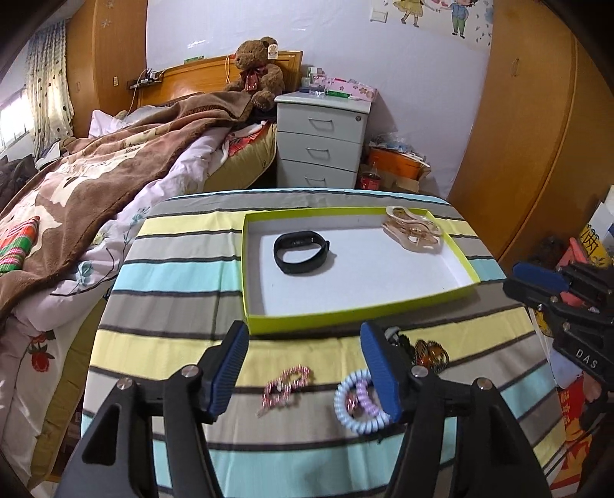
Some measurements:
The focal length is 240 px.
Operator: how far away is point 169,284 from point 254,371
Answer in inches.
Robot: About 5.7 in.
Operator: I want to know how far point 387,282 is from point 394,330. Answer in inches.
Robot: My estimate is 3.0 in.
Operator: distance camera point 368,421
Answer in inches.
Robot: It's 5.9 in away.
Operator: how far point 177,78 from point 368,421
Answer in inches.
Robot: Roughly 80.6 in in a straight line.
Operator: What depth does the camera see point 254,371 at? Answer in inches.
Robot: Point 254,371 sits about 7.4 in away.
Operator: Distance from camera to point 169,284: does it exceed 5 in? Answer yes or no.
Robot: yes
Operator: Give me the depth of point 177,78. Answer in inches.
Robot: It's about 45.3 in away.
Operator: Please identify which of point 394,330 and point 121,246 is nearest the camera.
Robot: Going with point 394,330.
